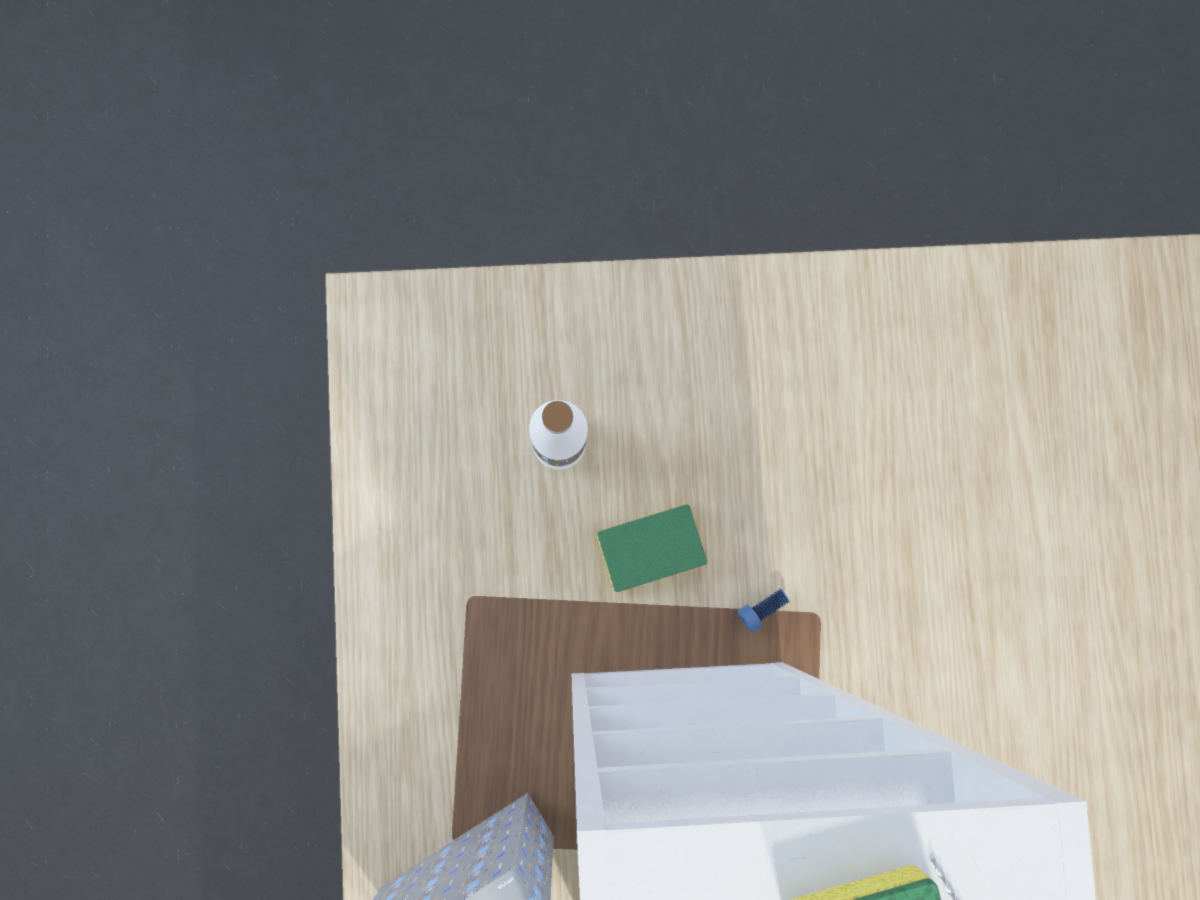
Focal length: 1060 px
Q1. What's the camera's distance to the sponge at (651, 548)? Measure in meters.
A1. 1.19

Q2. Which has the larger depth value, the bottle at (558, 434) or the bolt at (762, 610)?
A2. bolt

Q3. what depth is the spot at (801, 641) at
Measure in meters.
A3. 1.21

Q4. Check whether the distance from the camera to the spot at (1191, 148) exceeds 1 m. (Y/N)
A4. Y

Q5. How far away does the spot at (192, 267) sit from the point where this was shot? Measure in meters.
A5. 2.19

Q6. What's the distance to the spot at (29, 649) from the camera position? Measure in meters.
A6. 2.09

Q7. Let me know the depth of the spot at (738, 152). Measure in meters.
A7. 2.25

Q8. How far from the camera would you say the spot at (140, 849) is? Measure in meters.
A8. 2.06

